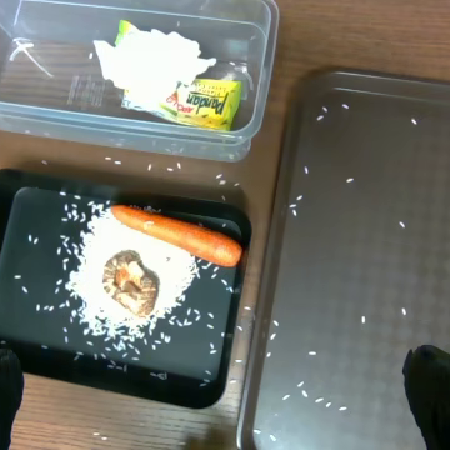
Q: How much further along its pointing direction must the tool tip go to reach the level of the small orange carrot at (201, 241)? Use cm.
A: 27.0cm
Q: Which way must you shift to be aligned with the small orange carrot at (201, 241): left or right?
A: left
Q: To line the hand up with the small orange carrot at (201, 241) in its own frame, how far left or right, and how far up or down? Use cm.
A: left: 1.2cm and down: 11.2cm
